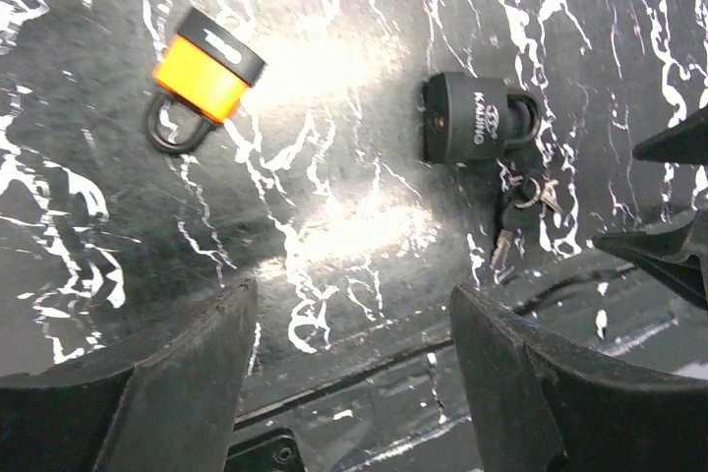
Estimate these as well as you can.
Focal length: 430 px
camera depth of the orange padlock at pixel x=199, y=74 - 22 centimeters
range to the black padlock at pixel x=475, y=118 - 27 centimeters
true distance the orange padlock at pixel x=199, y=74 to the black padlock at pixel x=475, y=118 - 16 centimeters
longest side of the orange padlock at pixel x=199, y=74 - 7 centimeters
